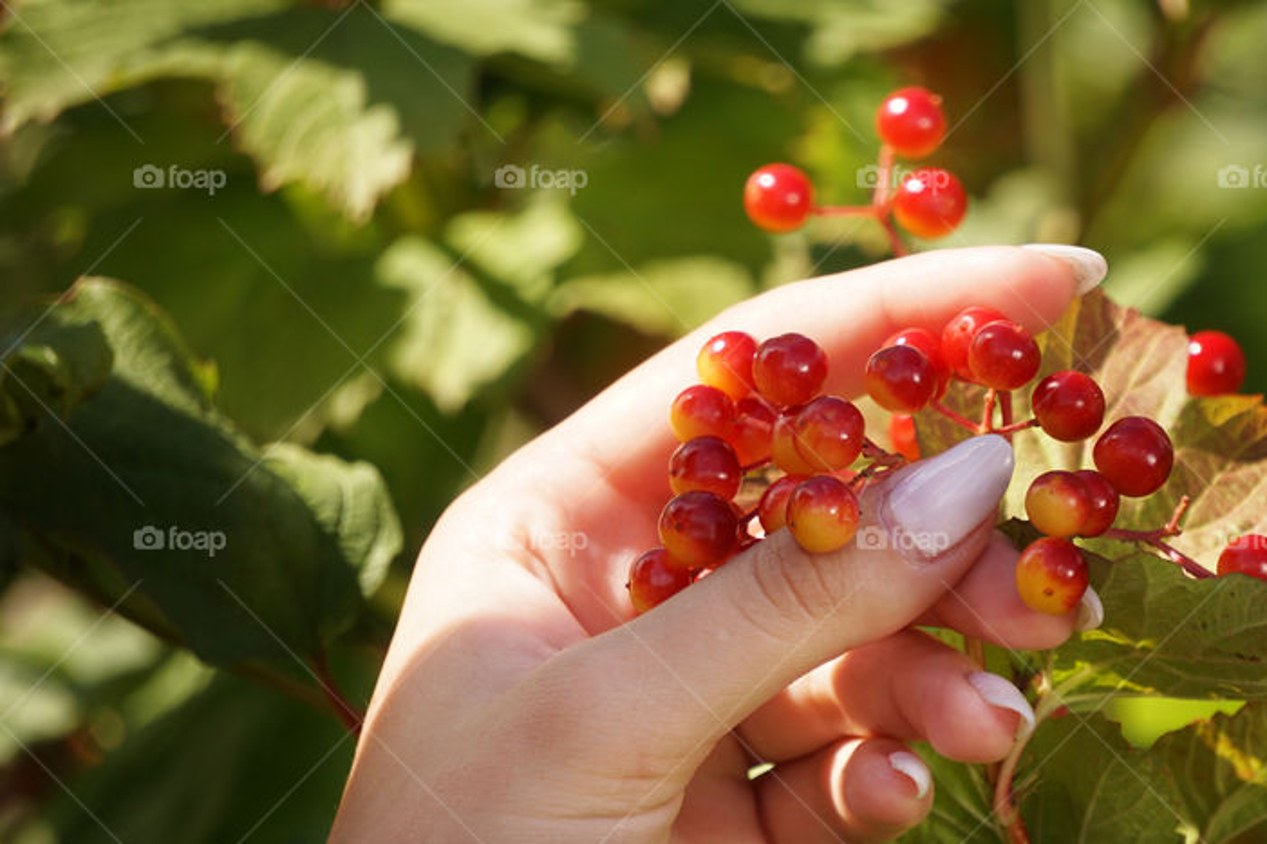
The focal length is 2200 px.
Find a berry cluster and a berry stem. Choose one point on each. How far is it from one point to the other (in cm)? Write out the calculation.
Berry cluster: pixel (823, 443), depth ≈ 24.0 cm
Berry stem: pixel (1161, 548), depth ≈ 24.9 cm
Difference in the image plane ≈ 4.0 cm
Depth difference = 24.9 - 24.0 = 0.9 cm
Total distance = √(difference in the image plane² + depth difference²) = √(4.0² + 0.9²) = 4.1 cm
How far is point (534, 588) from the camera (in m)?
0.273
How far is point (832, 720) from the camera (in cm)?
28.4
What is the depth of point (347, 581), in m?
0.307
